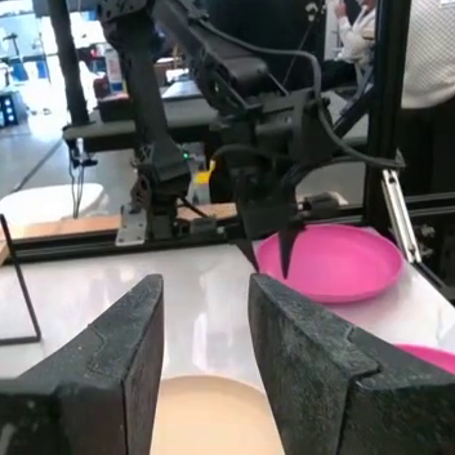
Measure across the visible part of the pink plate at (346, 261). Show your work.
Actual size ≈ 19.0 cm
Opposite edges: (259, 264), (401, 264)
Size in the image = 401 − 259 = 142 px
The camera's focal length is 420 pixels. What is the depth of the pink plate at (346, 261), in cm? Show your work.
Distance = focal length × actual size ÷ size in the image = 420 × 19.0 ÷ 142 = 56.2 cm
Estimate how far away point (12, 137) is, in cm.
513.0
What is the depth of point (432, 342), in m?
0.457
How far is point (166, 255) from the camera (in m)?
0.698
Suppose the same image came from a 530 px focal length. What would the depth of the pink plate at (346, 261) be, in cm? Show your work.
Distance = focal length × actual size ÷ size in the image = 530 × 19.0 ÷ 142 = 70.9 cm
